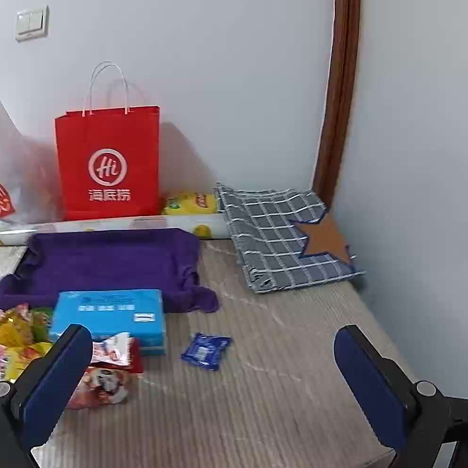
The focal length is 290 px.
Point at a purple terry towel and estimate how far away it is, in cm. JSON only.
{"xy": [113, 260], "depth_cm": 55.3}
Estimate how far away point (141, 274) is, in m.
0.524
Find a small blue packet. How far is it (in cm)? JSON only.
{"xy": [204, 351], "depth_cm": 38.1}
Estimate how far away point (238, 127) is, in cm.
70.2
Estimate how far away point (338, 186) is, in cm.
76.0
